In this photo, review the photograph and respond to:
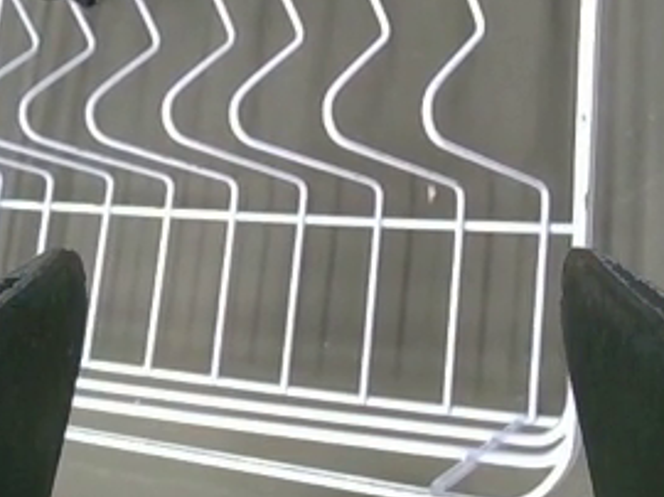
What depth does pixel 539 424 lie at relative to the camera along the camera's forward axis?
0.336 m

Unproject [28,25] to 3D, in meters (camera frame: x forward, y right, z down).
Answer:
(0.443, -0.142, -0.104)

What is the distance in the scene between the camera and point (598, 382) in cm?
13.1

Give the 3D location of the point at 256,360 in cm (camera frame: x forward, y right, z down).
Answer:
(38.1, -2.9, 4.2)

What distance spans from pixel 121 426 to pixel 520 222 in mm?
184

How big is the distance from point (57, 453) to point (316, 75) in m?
0.270

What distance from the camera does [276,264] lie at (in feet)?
1.255

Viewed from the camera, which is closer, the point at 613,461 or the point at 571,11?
the point at 613,461

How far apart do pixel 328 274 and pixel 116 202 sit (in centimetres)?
10.4

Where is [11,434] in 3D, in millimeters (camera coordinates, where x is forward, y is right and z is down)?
(118, -38, 22)

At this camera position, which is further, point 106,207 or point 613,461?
point 106,207

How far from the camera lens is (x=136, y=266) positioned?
1.340 ft

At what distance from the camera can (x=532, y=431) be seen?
1.106 feet

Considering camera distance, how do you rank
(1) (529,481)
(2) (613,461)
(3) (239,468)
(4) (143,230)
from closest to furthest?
1. (2) (613,461)
2. (1) (529,481)
3. (3) (239,468)
4. (4) (143,230)

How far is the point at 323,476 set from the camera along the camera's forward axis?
1.198 feet

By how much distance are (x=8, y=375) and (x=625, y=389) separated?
0.241 feet

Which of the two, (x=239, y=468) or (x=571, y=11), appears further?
(x=239, y=468)

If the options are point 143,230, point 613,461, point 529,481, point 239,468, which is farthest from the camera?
point 143,230

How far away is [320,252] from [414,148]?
0.054 meters

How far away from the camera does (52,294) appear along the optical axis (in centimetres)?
13.2

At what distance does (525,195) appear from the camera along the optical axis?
347 millimetres

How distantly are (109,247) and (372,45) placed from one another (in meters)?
0.141

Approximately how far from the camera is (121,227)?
414 mm
